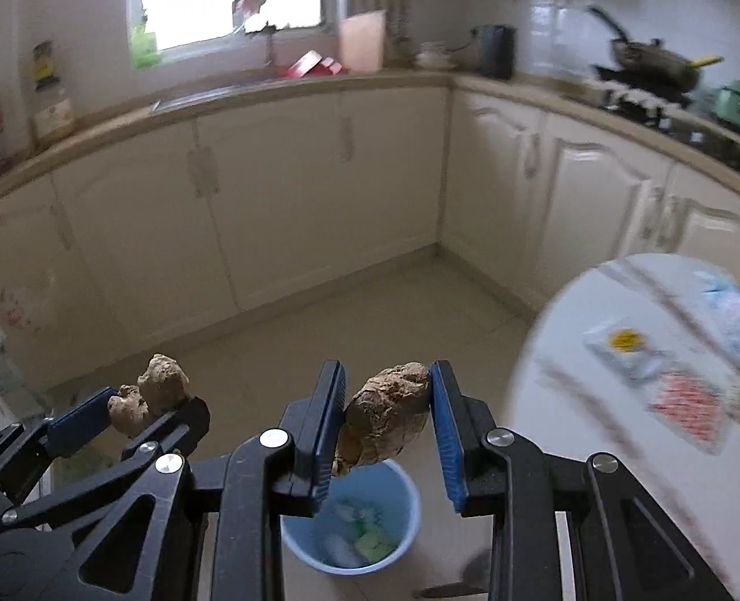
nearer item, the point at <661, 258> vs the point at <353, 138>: the point at <661, 258>
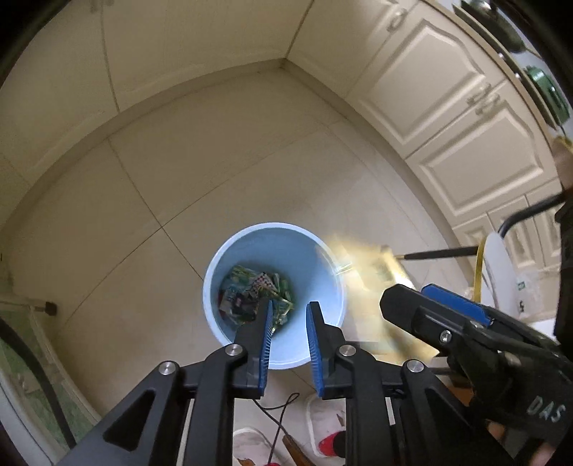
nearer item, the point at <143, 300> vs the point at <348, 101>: the point at <143, 300>
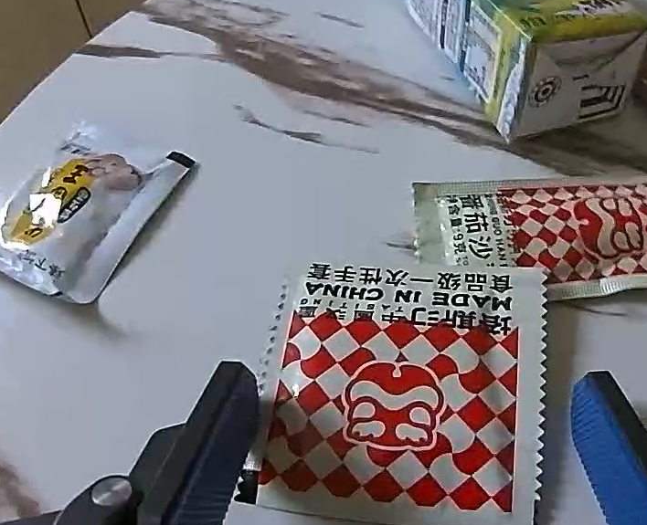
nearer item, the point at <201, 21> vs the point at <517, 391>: the point at <517, 391>
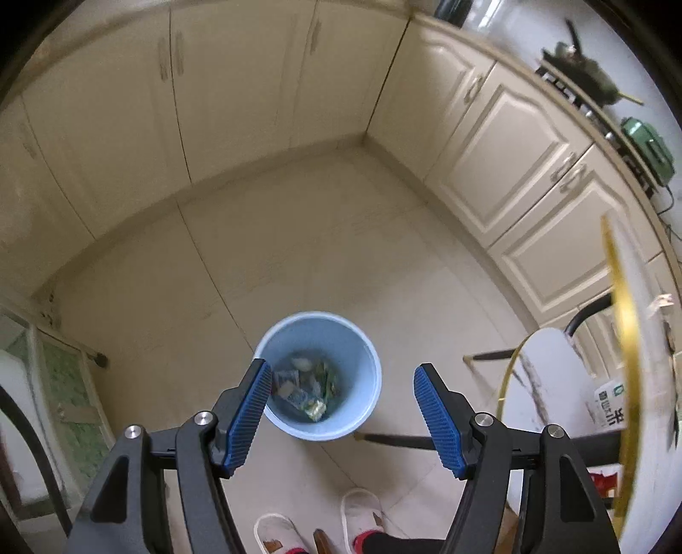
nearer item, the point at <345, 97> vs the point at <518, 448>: the point at <518, 448>
